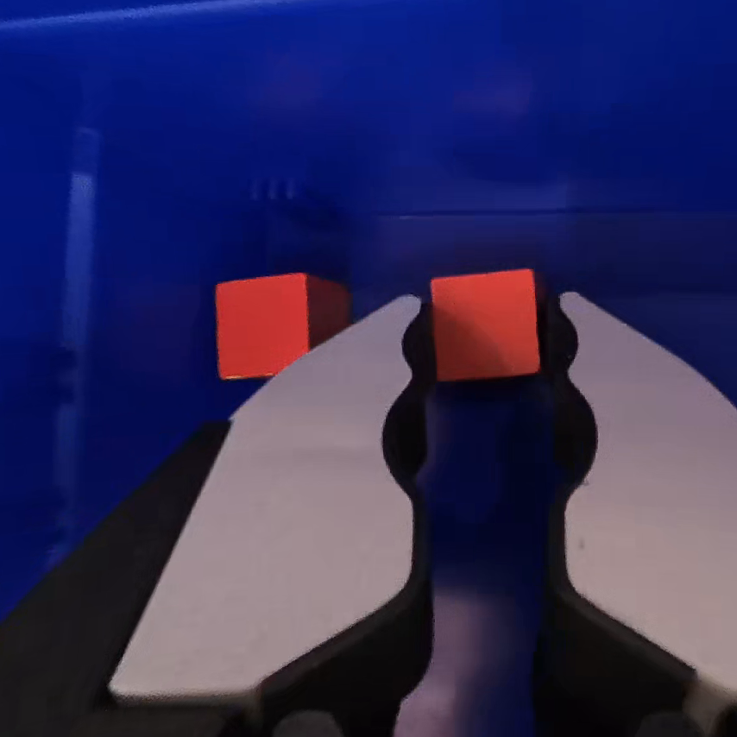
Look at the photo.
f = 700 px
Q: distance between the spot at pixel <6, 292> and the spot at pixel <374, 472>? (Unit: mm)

Roughly 67 millimetres in a straight line.

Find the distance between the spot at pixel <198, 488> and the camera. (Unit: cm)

8.9 centimetres, roughly.

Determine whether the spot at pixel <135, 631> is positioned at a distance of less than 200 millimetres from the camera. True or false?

true

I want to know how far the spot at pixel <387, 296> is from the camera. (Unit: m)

About 0.158 metres from the camera.

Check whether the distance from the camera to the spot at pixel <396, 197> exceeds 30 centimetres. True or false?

false

